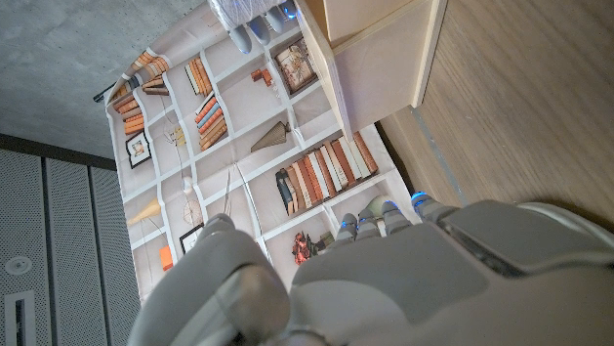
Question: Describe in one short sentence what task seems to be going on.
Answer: A robot seems to be reaching toward a wooden piece of furniture or box in front of a bookshelf backdrop.

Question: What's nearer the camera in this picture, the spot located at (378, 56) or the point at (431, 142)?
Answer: spot located at (378, 56)

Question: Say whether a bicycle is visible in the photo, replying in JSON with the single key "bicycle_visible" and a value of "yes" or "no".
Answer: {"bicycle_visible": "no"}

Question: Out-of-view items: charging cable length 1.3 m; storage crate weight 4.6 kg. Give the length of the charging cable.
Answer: 1.3 m

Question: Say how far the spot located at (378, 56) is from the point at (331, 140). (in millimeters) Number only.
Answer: 374

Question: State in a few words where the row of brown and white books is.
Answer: On a white shelf

